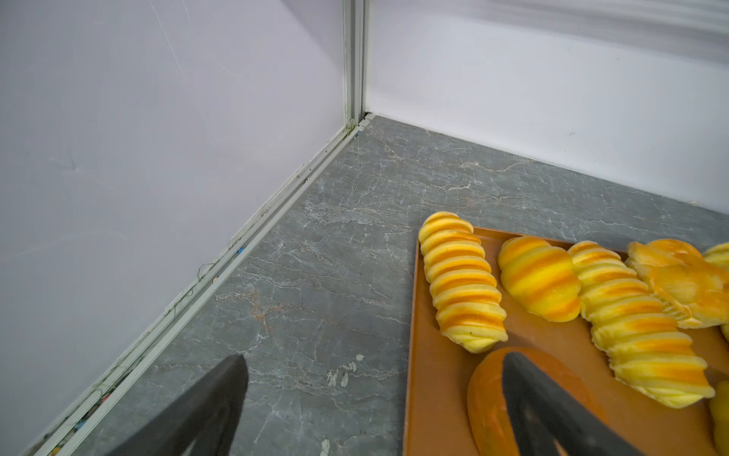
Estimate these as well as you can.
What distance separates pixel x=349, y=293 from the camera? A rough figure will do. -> Seen from the camera, pixel x=349, y=293 lies at a depth of 28 centimeters.
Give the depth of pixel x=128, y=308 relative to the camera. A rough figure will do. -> The distance from the camera to pixel x=128, y=308 comes out to 26 centimeters.
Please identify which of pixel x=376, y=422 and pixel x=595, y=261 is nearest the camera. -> Of pixel x=376, y=422 and pixel x=595, y=261, the camera is closer to pixel x=376, y=422.
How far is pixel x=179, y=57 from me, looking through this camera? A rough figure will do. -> Looking through the camera, pixel x=179, y=57 is about 24 centimeters away.
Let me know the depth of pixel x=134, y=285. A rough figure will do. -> The camera is separated from pixel x=134, y=285 by 26 centimeters.
